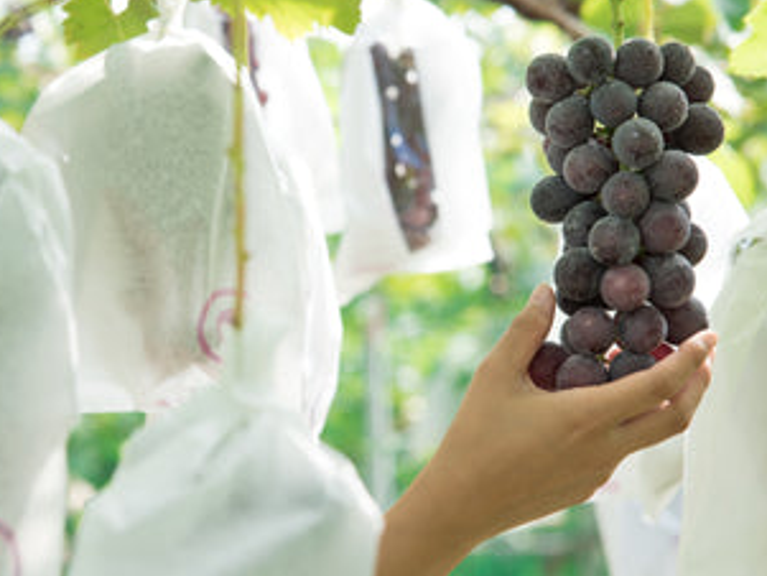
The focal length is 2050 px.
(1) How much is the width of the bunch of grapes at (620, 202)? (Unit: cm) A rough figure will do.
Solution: 9 cm
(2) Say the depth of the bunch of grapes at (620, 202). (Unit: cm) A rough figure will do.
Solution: 115 cm
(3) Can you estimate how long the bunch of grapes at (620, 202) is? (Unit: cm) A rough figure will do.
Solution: 19 cm
